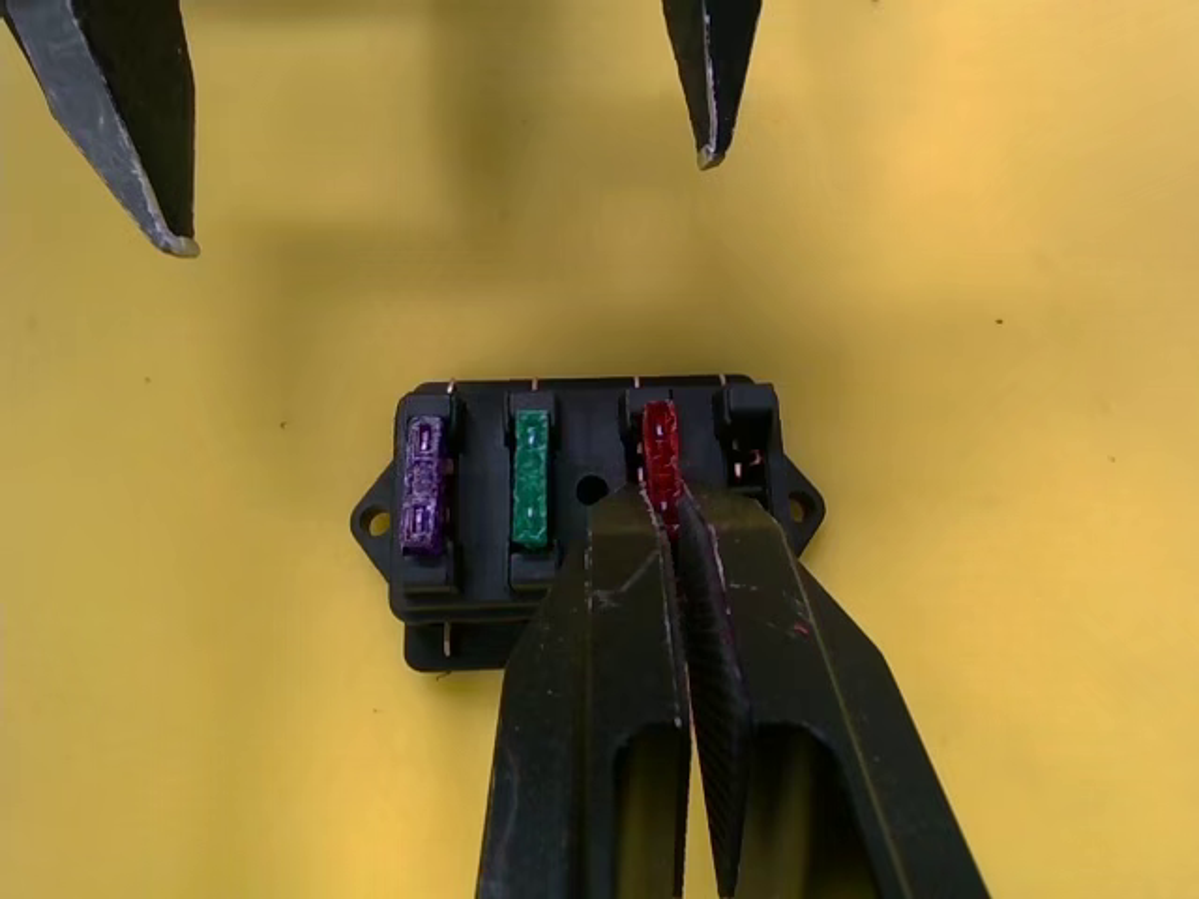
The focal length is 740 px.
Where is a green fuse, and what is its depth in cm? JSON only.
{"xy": [531, 480], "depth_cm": 11.9}
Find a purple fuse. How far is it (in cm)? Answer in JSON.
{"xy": [424, 484], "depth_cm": 11.7}
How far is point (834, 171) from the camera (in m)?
0.154
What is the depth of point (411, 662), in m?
0.124
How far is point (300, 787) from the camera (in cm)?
12.3
